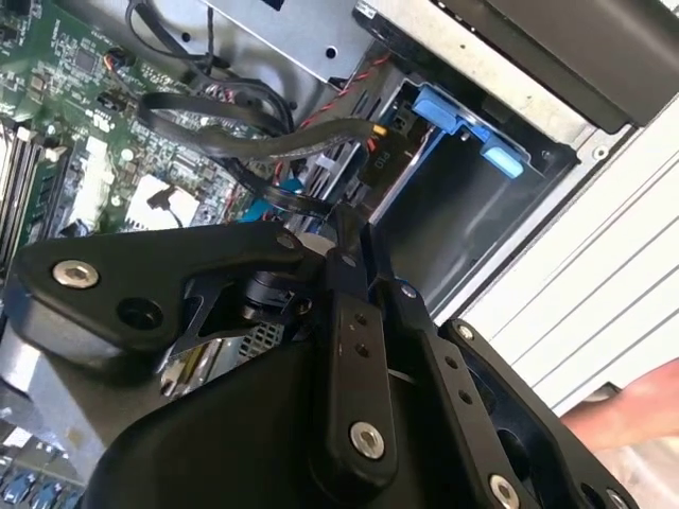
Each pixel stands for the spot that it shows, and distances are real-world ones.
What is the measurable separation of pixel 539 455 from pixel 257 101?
0.266 metres

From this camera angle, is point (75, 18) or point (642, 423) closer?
point (75, 18)

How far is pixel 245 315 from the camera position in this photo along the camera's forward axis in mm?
106

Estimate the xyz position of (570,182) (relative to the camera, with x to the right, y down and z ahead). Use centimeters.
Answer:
(8.4, -2.5, 15.1)

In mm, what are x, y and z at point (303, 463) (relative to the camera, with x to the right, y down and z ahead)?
(-5, 33, 66)

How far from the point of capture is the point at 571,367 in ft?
1.341

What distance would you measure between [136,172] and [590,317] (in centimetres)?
40.3

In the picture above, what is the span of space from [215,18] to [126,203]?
15.2cm

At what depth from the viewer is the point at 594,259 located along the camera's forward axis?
13.69 inches

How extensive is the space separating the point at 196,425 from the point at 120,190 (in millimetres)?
305

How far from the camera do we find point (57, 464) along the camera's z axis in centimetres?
32.9

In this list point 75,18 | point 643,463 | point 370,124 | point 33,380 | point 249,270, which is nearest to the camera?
point 33,380

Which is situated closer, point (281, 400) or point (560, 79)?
point (281, 400)

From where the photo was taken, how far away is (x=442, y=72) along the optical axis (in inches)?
5.87

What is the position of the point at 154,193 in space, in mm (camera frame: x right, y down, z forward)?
(-138, -45, 315)

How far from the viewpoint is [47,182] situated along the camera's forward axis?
12.03 inches

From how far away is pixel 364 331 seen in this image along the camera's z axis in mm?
92

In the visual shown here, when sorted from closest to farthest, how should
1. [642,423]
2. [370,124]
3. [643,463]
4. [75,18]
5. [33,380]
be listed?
[33,380] < [370,124] < [75,18] < [642,423] < [643,463]

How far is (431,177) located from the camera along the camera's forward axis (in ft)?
0.918

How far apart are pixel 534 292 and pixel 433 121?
26.9cm

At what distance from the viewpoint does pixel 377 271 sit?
13.2 centimetres

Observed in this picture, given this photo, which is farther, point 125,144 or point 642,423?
point 642,423
